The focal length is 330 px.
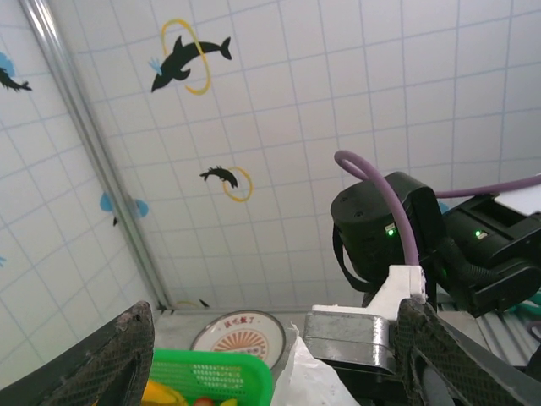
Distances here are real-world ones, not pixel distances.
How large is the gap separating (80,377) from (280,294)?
79.7 centimetres

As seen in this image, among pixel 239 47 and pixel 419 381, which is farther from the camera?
pixel 239 47

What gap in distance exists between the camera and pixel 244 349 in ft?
2.20

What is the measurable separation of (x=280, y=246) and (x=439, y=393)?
69.2 centimetres

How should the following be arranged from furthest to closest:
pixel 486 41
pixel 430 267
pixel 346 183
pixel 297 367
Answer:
pixel 346 183
pixel 486 41
pixel 430 267
pixel 297 367

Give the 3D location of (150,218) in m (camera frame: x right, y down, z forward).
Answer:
(-0.290, 0.034, 0.802)

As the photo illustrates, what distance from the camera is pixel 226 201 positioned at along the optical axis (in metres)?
0.74

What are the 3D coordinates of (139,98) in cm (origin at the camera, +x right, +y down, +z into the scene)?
(-26.5, -21.6, 67.2)

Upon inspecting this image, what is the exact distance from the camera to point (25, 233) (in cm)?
56.7

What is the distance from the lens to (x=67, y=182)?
657 mm

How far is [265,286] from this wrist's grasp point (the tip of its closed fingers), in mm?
754

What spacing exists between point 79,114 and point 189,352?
1.694 ft

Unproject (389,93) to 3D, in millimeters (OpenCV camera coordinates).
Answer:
(212, -197, 585)

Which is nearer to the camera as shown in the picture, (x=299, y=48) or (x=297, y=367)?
(x=297, y=367)

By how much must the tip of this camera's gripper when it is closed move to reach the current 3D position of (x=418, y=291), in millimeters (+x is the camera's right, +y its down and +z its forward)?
(73, 11, 70)

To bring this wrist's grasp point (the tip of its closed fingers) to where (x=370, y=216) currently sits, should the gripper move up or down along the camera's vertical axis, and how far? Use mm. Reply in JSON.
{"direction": "up", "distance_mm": 25}

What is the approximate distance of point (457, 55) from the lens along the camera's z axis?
539 mm

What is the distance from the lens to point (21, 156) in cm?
57.2

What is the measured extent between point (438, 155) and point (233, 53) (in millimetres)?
422

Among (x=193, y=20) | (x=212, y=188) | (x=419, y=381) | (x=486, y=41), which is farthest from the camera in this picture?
(x=212, y=188)

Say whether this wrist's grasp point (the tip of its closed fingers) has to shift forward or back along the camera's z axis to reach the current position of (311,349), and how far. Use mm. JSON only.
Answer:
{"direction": "forward", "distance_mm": 67}

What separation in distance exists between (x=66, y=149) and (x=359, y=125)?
1.905 feet

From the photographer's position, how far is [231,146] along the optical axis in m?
0.68

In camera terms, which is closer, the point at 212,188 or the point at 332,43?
the point at 332,43

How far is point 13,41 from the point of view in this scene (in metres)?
0.58

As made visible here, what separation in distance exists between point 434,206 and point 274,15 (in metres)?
0.48

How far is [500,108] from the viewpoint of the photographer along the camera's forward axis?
56.2 cm
